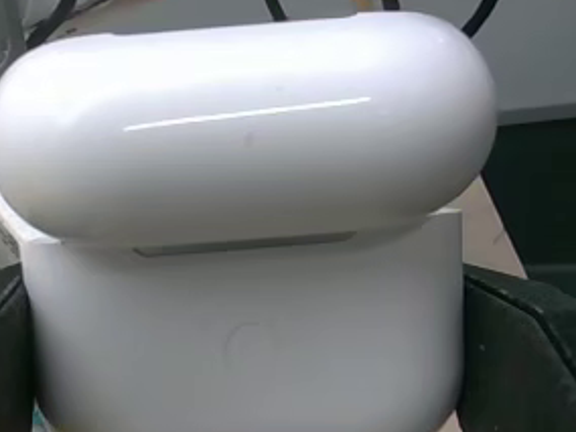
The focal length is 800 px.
> Estimate the real-world distance between pixel (252, 329) and pixel (297, 276). Answer in m.
approx. 0.008 meters
> Tell me how far it is between pixel (439, 51) and pixel (378, 136). Answer in m.
approx. 0.011 meters
> closest to cam between pixel (473, 412) and pixel (175, 201)?
pixel (175, 201)
> What's the camera depth reading for pixel (374, 23) in m?
approx. 0.080 meters
> camera to pixel (439, 51) distance pls
Answer in m.
approx. 0.078 meters
> Can you tell how far pixel (252, 329) is from the camera in m?
approx. 0.088 meters
> Estimate the camera's range to pixel (378, 136). Answer in m.
approx. 0.075 meters
> Depth reading at pixel (297, 276) in m?
approx. 0.088 meters
